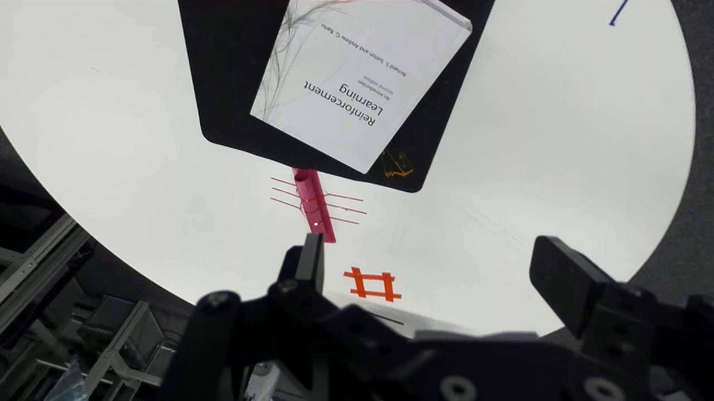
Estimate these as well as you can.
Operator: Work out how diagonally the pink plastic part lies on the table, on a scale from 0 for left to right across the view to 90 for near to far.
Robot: 79°.
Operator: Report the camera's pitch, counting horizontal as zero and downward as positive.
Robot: 43°.
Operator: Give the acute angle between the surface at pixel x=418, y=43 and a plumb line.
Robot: 89°.
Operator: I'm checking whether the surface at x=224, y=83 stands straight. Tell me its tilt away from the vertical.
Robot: 89°.
